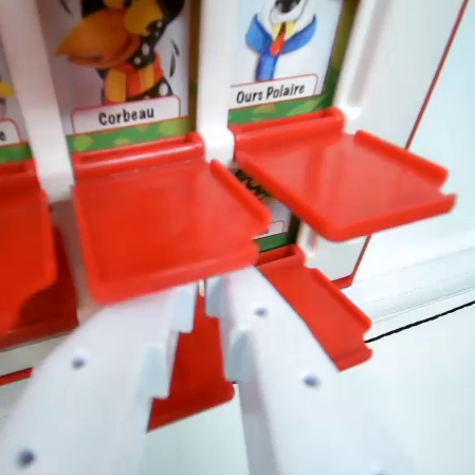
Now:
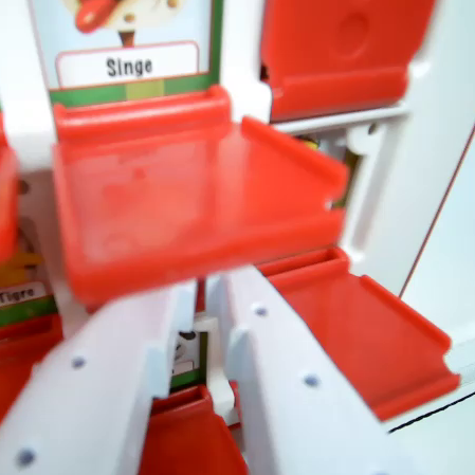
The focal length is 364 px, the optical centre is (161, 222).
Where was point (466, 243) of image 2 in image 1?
[465, 138]
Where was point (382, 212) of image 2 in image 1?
[380, 56]
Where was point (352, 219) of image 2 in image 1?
[349, 71]
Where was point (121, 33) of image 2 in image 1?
moved
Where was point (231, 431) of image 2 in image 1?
hidden
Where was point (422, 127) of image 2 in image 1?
out of view
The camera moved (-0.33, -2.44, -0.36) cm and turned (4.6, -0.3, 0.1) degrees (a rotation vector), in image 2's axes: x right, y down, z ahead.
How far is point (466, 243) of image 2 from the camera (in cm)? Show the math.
Match in image 1: (465, 138)
Lens distortion: small
With the camera's turn undone = (465, 138) rotated by (-4.6, 0.3, -0.1) degrees = (463, 167)
Parallax in y = 167 - 243 = -76 px
Pixels from centre = 167 - 222 = -55 px
Depth = (focal length * move down - pixels from centre * move ahead) / parallax = (364 * (-2.44) - (-55) * (-0.36)) / (-76) = (-888.16 - 19.8) / (-76) = -907.96 / (-76) = 11.9 cm
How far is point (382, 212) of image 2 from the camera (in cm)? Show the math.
Match in image 1: (380, 56)
Lens distortion: small
With the camera's turn undone = (380, 56) rotated by (-4.6, 0.3, -0.1) degrees = (375, 89)
Parallax in y = 89 - 212 = -123 px
Pixels from centre = 89 - 222 = -133 px
Depth = (focal length * move down - pixels from centre * move ahead) / parallax = (364 * (-2.44) - (-133) * (-0.36)) / (-123) = (-888.16 - 47.88) / (-123) = -936.04 / (-123) = 7.6 cm
